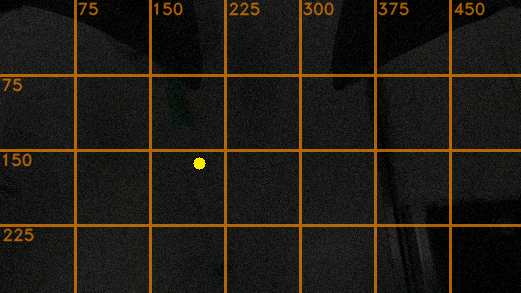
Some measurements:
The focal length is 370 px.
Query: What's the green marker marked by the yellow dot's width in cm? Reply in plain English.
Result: To fit around the green marker marked by the yellow dot, the fingers should spread 1.5 centimeters.
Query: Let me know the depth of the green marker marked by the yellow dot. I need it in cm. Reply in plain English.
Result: The green marker marked by the yellow dot lies at roughly 23.7 centimeters from the camera.
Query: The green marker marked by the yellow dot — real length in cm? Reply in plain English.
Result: The overall length of the green marker marked by the yellow dot works out to 12.6 centimeters.
